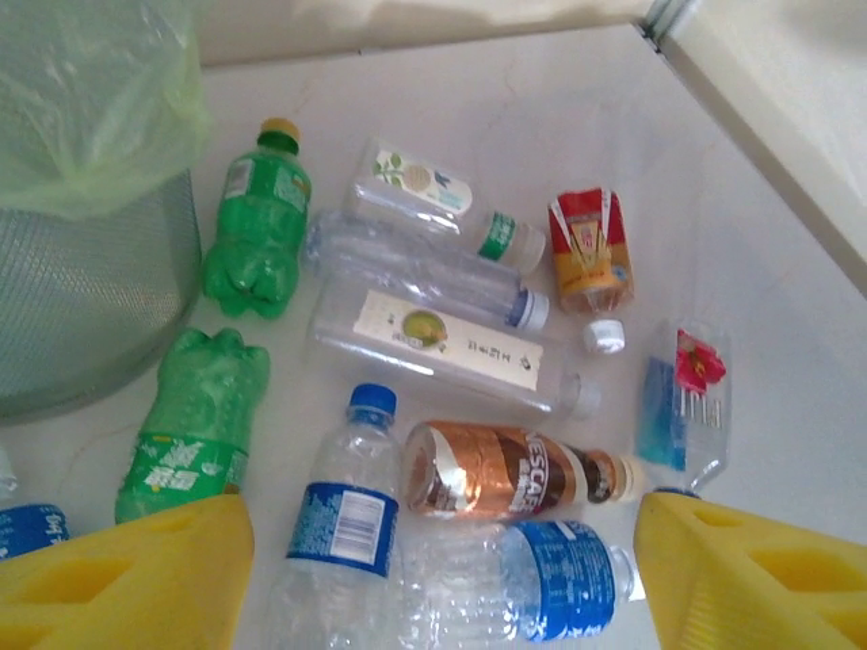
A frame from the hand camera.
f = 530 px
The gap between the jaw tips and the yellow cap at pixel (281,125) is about 15 inches.
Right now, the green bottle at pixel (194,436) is 9 inches from the gripper tips.
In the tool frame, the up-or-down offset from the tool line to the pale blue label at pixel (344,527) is 6 inches down.
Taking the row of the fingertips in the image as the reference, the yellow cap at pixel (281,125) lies above it.
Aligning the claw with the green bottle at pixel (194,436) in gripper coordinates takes 5 inches left and 4 inches down.
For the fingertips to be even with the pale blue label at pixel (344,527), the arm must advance 5 inches.
